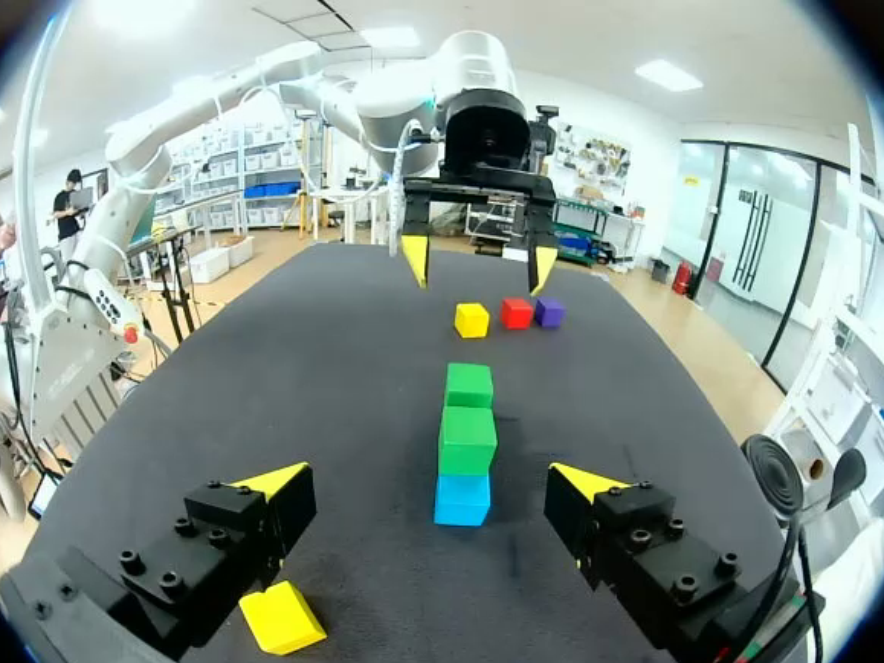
Prompt: A person faces the camera. To push the yellow cube at 284,604 toward the purple cube at 548,312, which way should they slide it, their left or right?
Response: left

Prompt: If this photo were rotated 90 degrees clockwise, would the yellow cube at 284,604 end up below or above the green cube at 467,434?
Response: above

Prompt: Suppose someone stood far beyond both objects, looking straight back toward the camera. Which would be farther from them, the yellow cube at 284,604 or the green cube at 467,434?
Response: the yellow cube

Prompt: If this photo were flipped upside down, would the yellow cube at 284,604 appear below the red cube at 518,312?
Response: no

